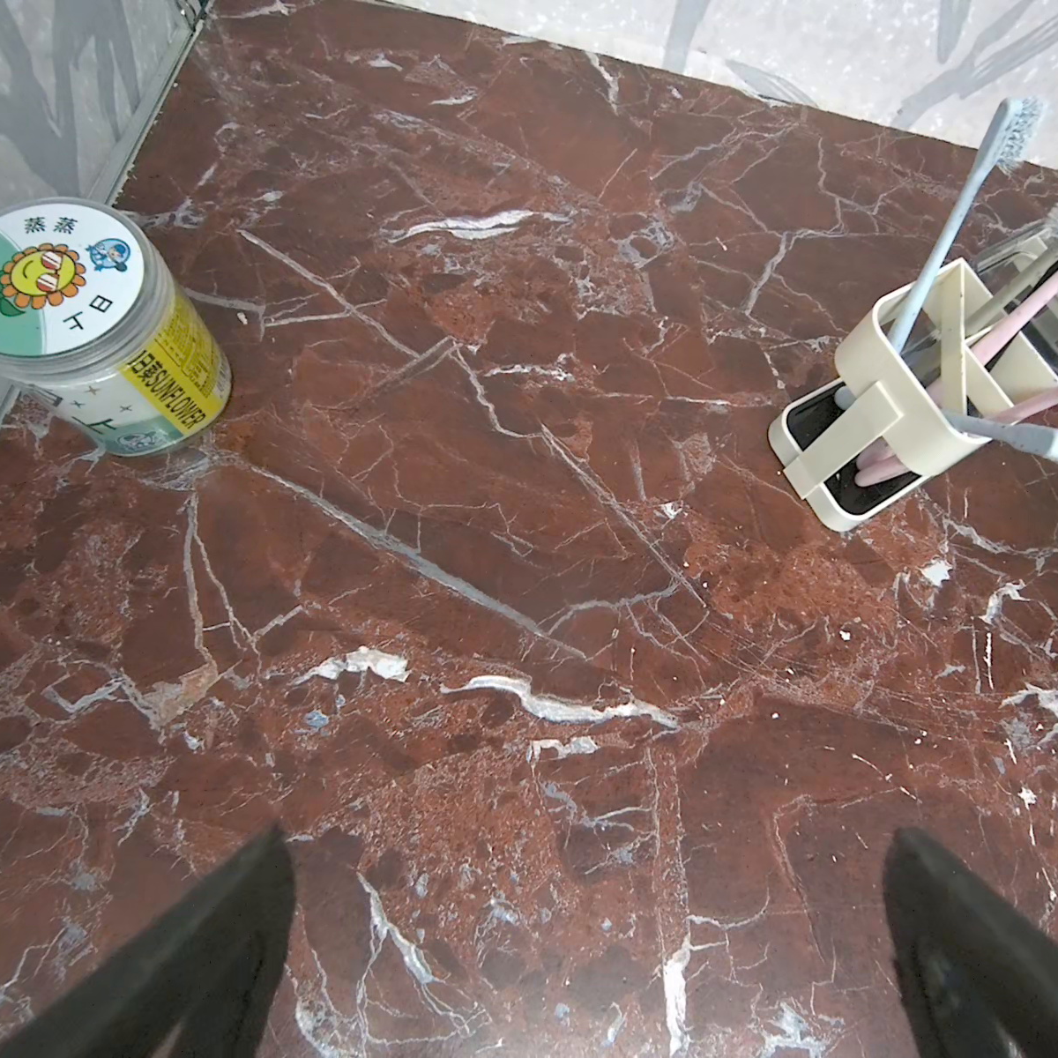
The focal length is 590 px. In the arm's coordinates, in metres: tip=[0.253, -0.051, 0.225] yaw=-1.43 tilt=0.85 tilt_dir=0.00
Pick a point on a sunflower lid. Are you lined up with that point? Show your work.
Sunflower lid: pixel (40, 284)
Going straight down, the gripper lands at: (515, 801)
Gap right in the picture ≈ -0.215 m
Gap up in the picture ≈ 0.195 m
Picture right, in the arm's axes = (cos(yaw), sin(yaw)) = (cos(-1.43), sin(-1.43)) = (0.140, -0.990)
Picture up, in the arm's axes = (-sin(yaw), cos(yaw)) = (0.990, 0.140)
Move = gap right × picture right + gap up × picture up = -0.215 × (0.140, -0.990) + 0.195 × (0.990, 0.140) = (0.163, 0.240) m
Goal = tip + move = (0.253, -0.051) + (0.163, 0.240) = (0.416, 0.189) m
Distance to move = √(0.163² + 0.240²) = 0.290 m
Lined up (within 0.02 m)? 0.290 ≥ 0.02, so no
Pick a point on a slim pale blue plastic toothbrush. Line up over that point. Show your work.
Slim pale blue plastic toothbrush: pixel (1016, 119)
Going straight down, the gripper lands at: (515, 801)
Gap right in the picture ≈ 0.177 m
Gap up in the picture ≈ 0.237 m
Picture right, in the arm's axes = (cos(yaw), sin(yaw)) = (cos(-1.43), sin(-1.43)) = (0.140, -0.990)
Picture up, in the arm's axes = (-sin(yaw), cos(yaw)) = (0.990, 0.140)
Move = gap right × picture right + gap up × picture up = 0.177 × (0.140, -0.990) + 0.237 × (0.990, 0.140) = (0.259, -0.142) m
Goal = tip + move = (0.253, -0.051) + (0.259, -0.142) = (0.512, -0.193) m
Distance to move = √(0.259² + (-0.142)²) = 0.295 m
Lined up before the move (within 0.02 m)? 0.295 ≥ 0.02, so no
